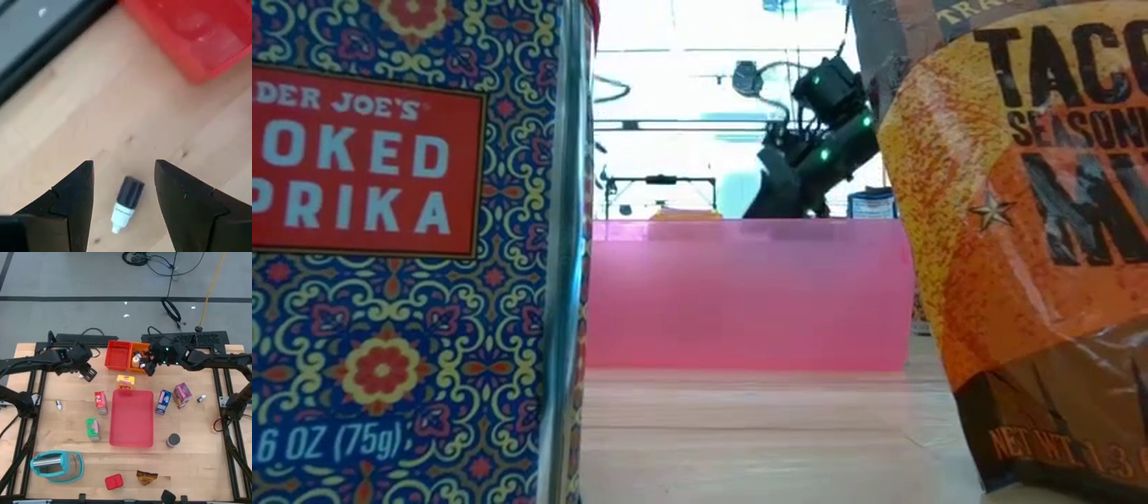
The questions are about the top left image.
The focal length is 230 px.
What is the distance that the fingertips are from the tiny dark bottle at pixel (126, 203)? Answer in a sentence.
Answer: Right now, the tiny dark bottle at pixel (126, 203) is 8.7 cm from the gripper tips.
